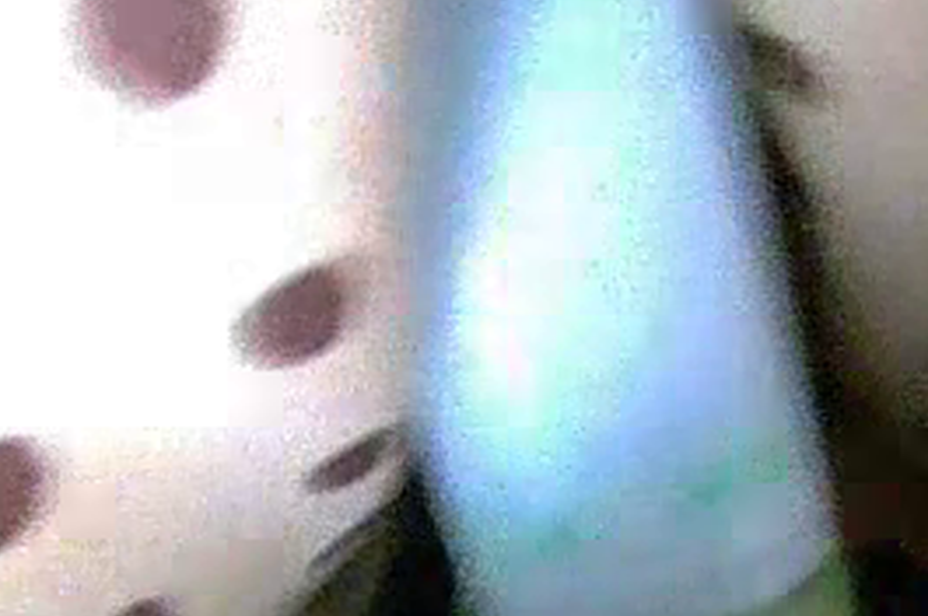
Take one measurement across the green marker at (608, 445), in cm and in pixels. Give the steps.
Actual span ≈ 1.7 cm
Edge pixels: (431, 481), (815, 404)
Span in pixels = sqrt((815 - 431)^2 + (481 - 404)^2) = 392 px
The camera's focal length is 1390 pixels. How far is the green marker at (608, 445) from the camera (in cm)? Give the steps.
Depth = focal length * actual span / span in pixels = 1390 * 1.7 / 392 = 6.0 cm
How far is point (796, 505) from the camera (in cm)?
6.2
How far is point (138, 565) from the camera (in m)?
0.058
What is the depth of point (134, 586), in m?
0.059
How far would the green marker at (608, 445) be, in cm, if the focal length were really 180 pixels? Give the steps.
Depth = focal length * actual span / span in pixels = 180 * 1.7 / 392 = 0.8 cm
